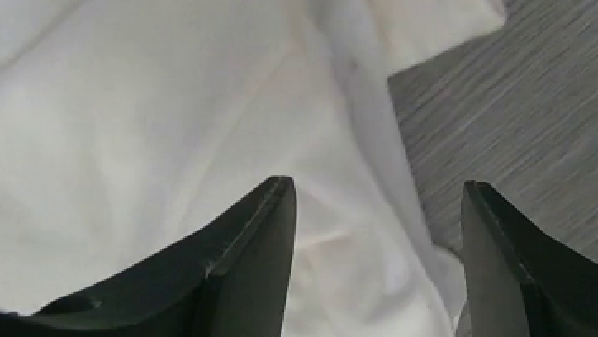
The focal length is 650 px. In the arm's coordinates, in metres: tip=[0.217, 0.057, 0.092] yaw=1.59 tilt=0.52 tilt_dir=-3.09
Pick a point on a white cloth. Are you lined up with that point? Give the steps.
White cloth: pixel (71, 101)
Spot straight below the gripper: (382, 96)
Offset right in the image ≈ -0.109 m
Offset up in the image ≈ -0.004 m
Image right, in the arm's axes = (cos(yaw), sin(yaw)) = (cos(1.59), sin(1.59)) = (-0.019, 1.000)
Image up, in the arm's axes = (-sin(yaw), cos(yaw)) = (-1.000, -0.019)
Move = offset right × image right + offset up × image up = -0.109 × (-0.019, 1.000) + (-0.004) × (-1.000, -0.019) = (0.006, -0.109) m
Goal = tip + move = (0.217, 0.057) + (0.006, -0.109) = (0.223, -0.052) m
Length of the move = √(0.006² + (-0.109)²) = 0.109 m
Lined up (within 0.02 m)? 0.109 ≥ 0.02, so no
